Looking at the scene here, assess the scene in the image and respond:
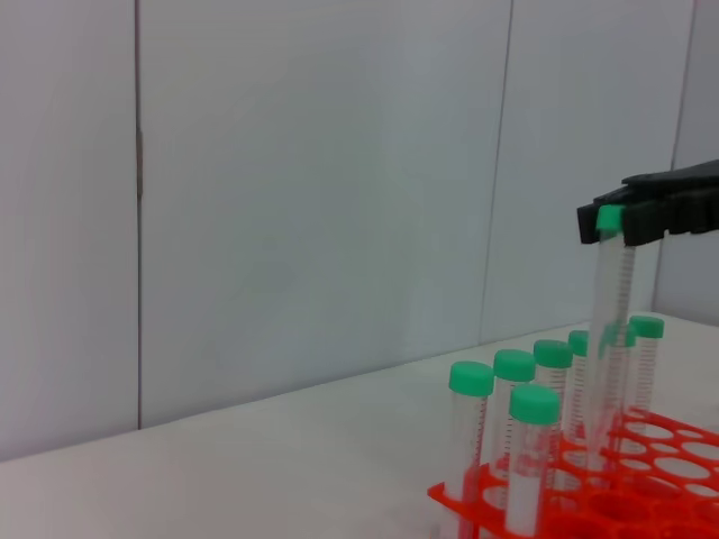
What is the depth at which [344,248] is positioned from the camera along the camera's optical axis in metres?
0.627

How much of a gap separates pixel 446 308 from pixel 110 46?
41.9 cm

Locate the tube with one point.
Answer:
(607, 326)

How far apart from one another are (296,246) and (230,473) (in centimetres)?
20.9

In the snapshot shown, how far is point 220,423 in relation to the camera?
0.532 metres

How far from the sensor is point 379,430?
0.535m

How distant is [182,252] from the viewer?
0.528m

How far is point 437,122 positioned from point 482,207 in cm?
11.5

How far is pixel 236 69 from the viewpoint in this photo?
52.6 centimetres

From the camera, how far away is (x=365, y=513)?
1.375 ft

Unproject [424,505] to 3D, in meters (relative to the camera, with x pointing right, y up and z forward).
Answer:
(0.045, -0.147, 0.432)

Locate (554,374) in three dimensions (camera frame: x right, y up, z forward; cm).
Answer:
(11.0, -5.6, 37.4)

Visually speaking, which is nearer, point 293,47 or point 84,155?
point 84,155

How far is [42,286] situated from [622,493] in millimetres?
385

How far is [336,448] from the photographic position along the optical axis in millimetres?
500

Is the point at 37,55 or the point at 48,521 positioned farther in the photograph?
the point at 37,55

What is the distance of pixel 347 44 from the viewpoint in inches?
23.02

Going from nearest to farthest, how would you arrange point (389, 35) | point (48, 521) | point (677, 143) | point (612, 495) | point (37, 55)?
point (612, 495) → point (48, 521) → point (37, 55) → point (389, 35) → point (677, 143)

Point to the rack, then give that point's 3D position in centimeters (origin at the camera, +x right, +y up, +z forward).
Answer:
(674,496), at (16.5, -11.5, 35.4)
